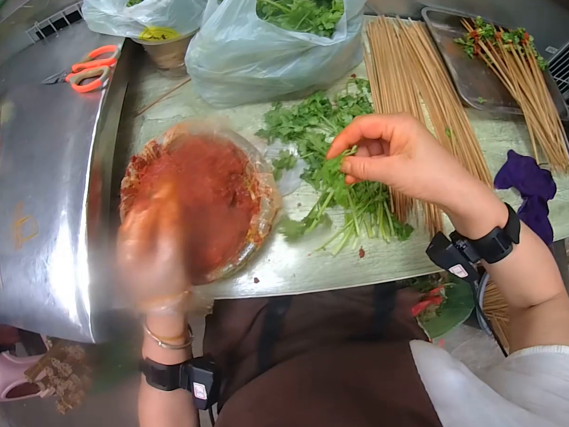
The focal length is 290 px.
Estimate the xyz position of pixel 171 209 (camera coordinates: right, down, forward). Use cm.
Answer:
(-10.6, -0.4, 25.4)

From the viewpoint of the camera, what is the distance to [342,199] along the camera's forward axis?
413mm

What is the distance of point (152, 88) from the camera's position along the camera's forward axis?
0.463 meters

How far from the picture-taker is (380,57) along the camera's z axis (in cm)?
45.9

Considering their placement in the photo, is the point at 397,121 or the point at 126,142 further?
the point at 126,142

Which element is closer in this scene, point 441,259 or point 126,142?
point 441,259

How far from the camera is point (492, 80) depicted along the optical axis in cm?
48.1

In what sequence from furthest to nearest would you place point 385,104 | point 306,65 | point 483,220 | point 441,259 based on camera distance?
point 385,104, point 306,65, point 441,259, point 483,220

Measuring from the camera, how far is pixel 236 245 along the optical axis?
1.175ft

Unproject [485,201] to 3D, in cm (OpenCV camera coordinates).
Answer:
(17.4, -0.9, 20.5)

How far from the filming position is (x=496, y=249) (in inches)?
8.78

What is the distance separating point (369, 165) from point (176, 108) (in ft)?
1.216

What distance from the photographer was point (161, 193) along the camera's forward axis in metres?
0.252

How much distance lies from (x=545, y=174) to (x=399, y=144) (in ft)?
1.501

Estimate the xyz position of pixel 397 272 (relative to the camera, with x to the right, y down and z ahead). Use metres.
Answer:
(0.164, 0.088, 0.393)

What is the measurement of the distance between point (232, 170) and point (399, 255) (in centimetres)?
27.0

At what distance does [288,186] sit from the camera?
0.411m

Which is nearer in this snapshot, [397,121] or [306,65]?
[397,121]

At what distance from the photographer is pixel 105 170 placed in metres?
0.355

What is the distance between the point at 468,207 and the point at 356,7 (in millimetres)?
302

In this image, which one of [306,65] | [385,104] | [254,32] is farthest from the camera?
[385,104]

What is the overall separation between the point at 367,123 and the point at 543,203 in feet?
1.442

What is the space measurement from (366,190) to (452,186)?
0.193 metres
